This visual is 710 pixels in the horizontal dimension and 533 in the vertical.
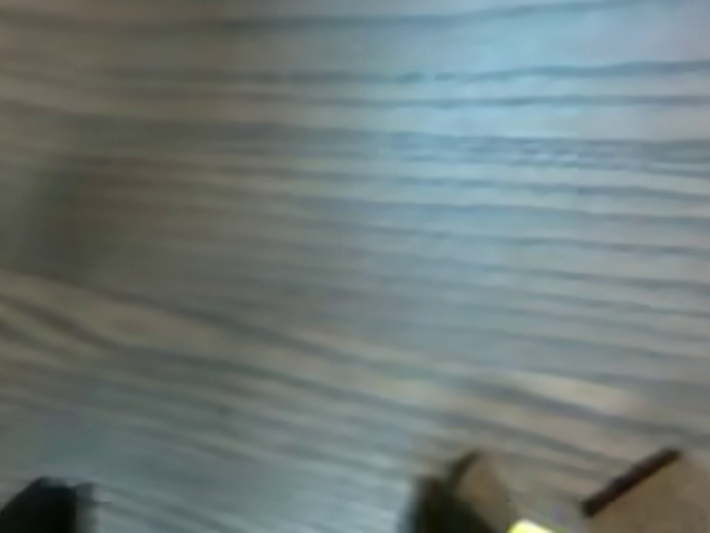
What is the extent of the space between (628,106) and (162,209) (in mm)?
107

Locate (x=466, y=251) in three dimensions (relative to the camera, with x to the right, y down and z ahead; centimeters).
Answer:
(2.5, -0.3, 17.6)

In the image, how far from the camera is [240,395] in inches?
7.01

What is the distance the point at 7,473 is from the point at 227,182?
9.5 cm

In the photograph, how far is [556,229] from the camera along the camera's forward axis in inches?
6.98

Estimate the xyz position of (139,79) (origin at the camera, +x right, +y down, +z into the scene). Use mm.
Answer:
(-49, -43, 160)

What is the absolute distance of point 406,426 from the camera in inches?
7.25

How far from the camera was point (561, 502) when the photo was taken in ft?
0.632

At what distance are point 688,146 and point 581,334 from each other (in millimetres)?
48

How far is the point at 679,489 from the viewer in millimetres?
182

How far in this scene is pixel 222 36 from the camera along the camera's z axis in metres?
0.160

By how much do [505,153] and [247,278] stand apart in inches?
2.57

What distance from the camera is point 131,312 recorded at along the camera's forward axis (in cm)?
17.1

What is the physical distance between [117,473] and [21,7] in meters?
0.116

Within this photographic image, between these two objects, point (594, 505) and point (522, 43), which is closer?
point (522, 43)

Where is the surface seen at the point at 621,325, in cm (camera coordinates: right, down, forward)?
(6.1, 1.4, 18.4)

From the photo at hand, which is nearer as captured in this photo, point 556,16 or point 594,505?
point 556,16

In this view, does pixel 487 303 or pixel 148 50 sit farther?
pixel 487 303

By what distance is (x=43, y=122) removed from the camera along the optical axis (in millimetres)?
159

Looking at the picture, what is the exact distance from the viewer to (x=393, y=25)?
164 mm

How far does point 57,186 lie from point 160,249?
0.029 metres
